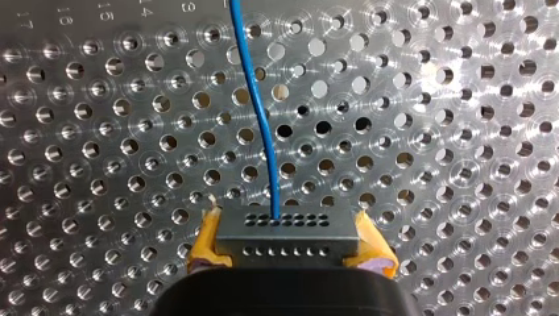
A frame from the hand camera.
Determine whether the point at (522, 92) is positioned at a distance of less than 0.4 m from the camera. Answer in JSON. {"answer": true}
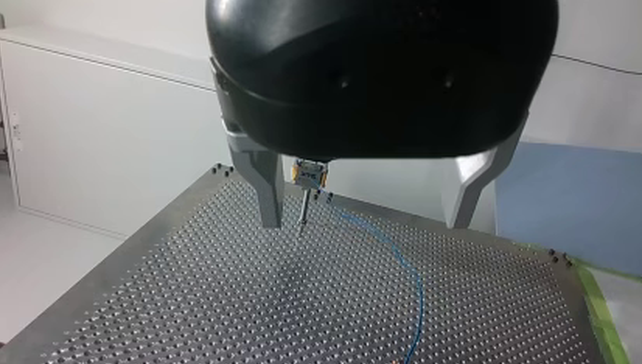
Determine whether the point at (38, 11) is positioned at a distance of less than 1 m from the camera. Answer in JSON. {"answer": false}
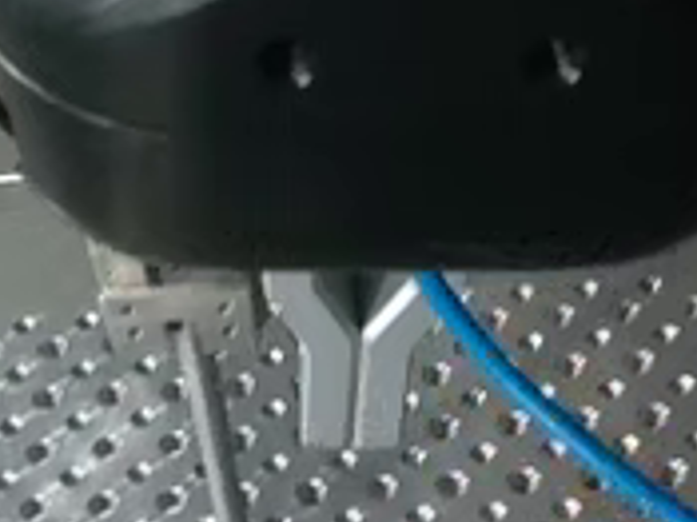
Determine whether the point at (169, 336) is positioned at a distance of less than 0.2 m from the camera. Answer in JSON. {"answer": false}
